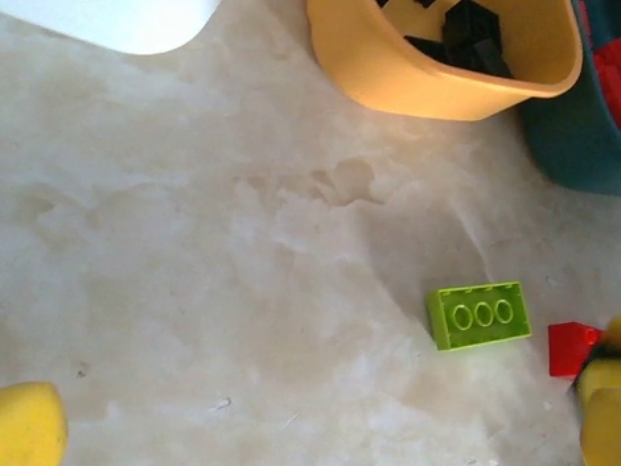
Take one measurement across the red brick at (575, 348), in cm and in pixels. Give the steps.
Actual size: about 3.2 cm
Edges: (575, 322), (575, 376)
Apparent size = 376 - 322 = 54 px
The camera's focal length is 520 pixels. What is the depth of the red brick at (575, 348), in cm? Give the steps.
Distance = focal length * actual size / apparent size = 520 * 3.2 / 54 = 30.8 cm
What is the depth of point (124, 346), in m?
0.20
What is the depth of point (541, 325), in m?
0.32
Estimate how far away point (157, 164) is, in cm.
23.2
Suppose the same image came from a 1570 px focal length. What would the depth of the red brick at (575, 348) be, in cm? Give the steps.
Distance = focal length * actual size / apparent size = 1570 * 3.2 / 54 = 93.0 cm
